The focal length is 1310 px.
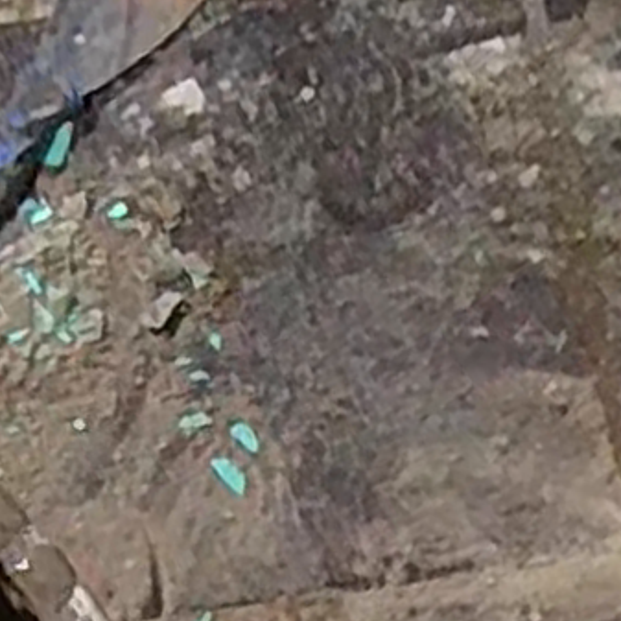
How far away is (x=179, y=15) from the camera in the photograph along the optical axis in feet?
2.122

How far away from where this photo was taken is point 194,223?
2.015 feet

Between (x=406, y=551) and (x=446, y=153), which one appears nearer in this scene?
(x=406, y=551)

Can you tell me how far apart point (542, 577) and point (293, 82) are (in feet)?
0.858

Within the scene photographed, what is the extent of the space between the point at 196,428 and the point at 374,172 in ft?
0.489

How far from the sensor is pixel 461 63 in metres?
0.649

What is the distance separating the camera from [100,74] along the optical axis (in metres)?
0.635

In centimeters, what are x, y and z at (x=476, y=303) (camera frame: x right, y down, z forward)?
(7.6, -0.3, 60.9)

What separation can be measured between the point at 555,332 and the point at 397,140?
0.118m

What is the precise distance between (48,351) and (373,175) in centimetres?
17.2

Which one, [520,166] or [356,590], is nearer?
[356,590]

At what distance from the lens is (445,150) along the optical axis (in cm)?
63.3

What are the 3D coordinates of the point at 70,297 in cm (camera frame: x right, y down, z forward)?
(-11.0, -0.6, 60.2)

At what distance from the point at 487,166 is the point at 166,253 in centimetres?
15.7

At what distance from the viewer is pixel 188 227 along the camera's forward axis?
2.015 feet

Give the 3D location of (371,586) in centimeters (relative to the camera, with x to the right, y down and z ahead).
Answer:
(2.7, 12.2, 56.7)

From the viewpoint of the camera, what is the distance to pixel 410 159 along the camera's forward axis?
2.068 feet

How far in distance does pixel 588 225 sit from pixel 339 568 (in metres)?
0.200

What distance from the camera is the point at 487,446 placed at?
1.926ft

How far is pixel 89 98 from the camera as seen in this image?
2.057ft
